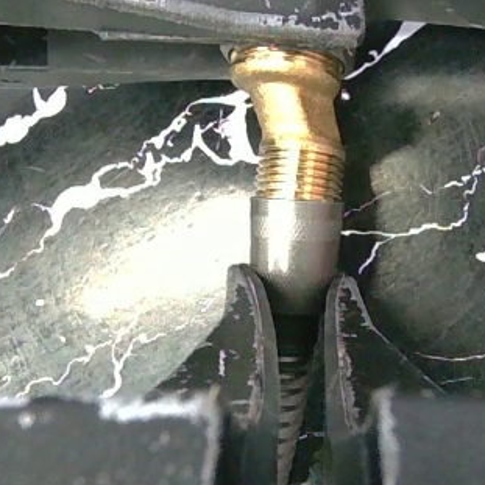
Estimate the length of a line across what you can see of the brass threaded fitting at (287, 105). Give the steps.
True size ≈ 3.1 cm
Endpoints: (286, 49), (289, 198)
Size in pixels = √((289 - 286)² + (198 - 49)²) = 149 px
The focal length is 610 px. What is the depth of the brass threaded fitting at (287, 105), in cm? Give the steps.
Depth = focal length × true size / size in pixels = 610 × 3.1 / 149 = 12.7 cm
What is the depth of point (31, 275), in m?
0.188
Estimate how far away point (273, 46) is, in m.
0.125
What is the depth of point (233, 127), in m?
0.181
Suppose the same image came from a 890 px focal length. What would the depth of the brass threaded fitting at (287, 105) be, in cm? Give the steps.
Depth = focal length × true size / size in pixels = 890 × 3.1 / 149 = 18.5 cm
